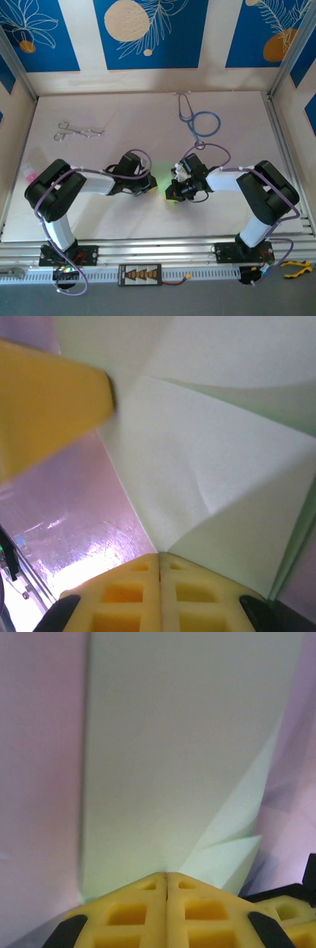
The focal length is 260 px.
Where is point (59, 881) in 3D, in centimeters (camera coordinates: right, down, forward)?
(-2.3, 2.1, 6.1)

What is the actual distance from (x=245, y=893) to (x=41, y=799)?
155mm

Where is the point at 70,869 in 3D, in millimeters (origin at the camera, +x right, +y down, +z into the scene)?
(-21, 19, 62)

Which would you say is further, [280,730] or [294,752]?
[294,752]

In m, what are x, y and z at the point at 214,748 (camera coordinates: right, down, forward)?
(0.020, -0.015, 0.090)

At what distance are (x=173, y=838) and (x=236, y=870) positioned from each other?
0.07m

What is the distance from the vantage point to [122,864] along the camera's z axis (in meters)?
0.07

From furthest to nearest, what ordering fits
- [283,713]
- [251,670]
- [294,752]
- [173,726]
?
[294,752], [283,713], [251,670], [173,726]

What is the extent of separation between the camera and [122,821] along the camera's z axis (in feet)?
0.23

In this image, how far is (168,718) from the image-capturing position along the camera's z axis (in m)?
0.07

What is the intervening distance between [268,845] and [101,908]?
14.0cm

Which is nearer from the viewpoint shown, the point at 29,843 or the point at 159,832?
the point at 29,843

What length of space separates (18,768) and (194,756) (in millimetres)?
51

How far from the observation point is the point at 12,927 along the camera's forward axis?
0.188 ft

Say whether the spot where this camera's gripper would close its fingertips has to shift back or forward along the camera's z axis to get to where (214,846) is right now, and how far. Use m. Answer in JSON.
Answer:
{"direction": "forward", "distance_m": 0.019}

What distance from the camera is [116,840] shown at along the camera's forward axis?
69mm

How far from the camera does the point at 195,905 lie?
0.07 metres

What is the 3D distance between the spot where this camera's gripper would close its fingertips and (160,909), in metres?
0.03

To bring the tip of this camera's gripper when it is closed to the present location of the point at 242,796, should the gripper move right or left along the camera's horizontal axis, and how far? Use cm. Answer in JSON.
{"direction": "right", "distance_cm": 3.5}

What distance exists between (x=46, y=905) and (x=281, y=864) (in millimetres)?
202

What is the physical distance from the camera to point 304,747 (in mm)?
176

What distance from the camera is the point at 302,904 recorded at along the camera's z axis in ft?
0.41

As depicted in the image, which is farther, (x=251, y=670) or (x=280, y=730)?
(x=280, y=730)

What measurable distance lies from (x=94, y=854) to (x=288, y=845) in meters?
0.20

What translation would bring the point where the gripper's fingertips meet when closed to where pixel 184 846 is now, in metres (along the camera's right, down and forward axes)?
(0.006, -0.014, 0.000)

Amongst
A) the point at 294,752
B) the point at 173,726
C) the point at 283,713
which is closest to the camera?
the point at 173,726

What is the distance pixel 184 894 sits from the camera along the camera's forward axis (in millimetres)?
73
